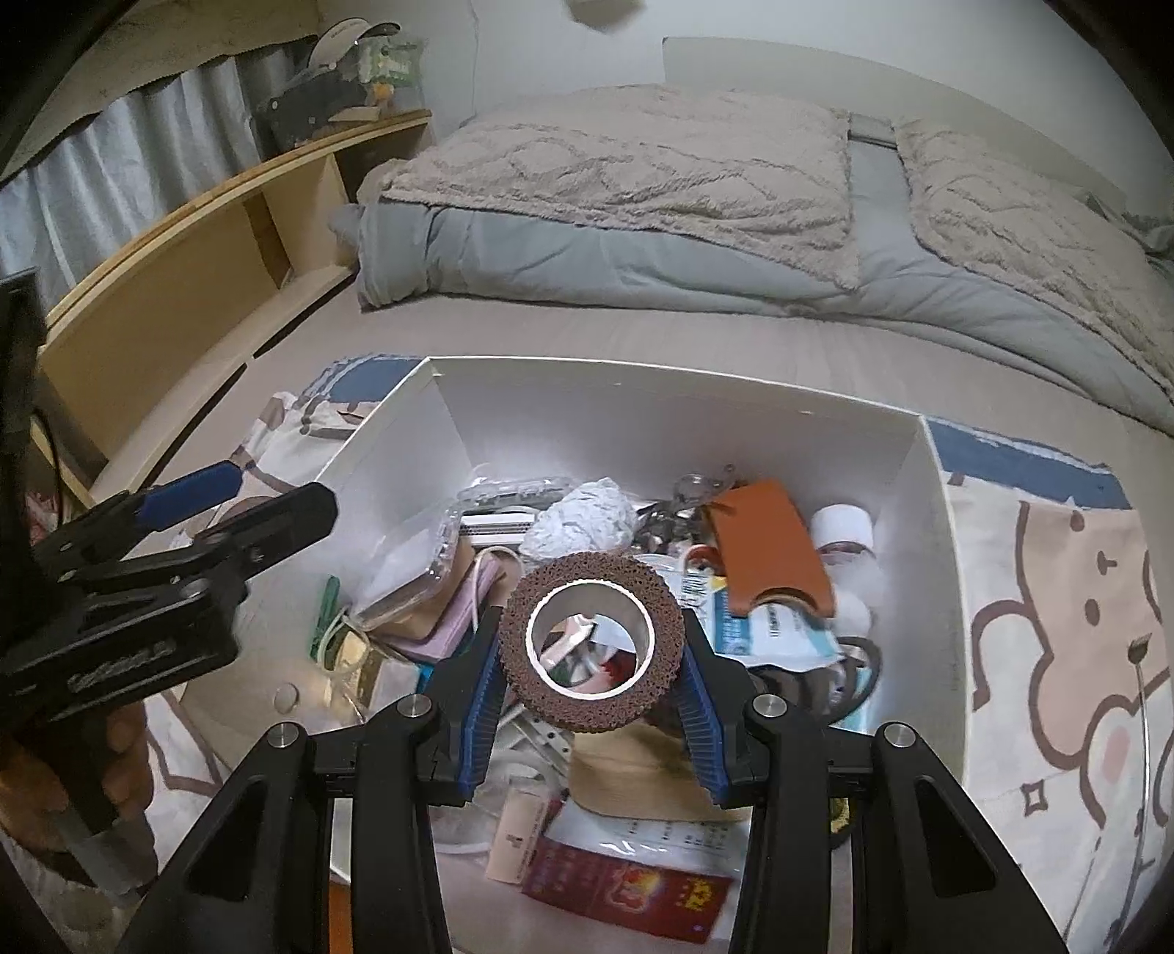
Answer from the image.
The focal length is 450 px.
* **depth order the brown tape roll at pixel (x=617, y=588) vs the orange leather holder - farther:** The orange leather holder.
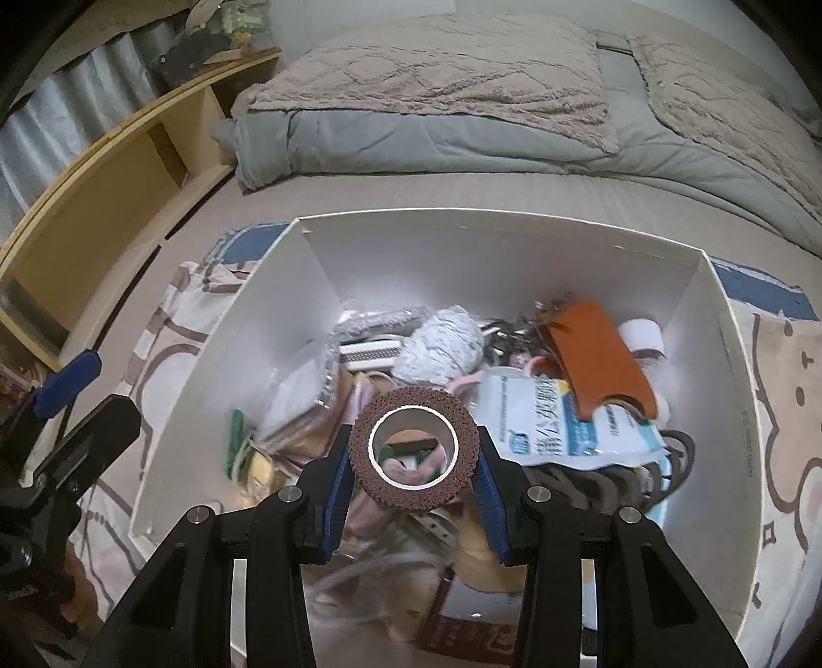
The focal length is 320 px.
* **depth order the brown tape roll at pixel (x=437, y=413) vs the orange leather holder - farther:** The orange leather holder.
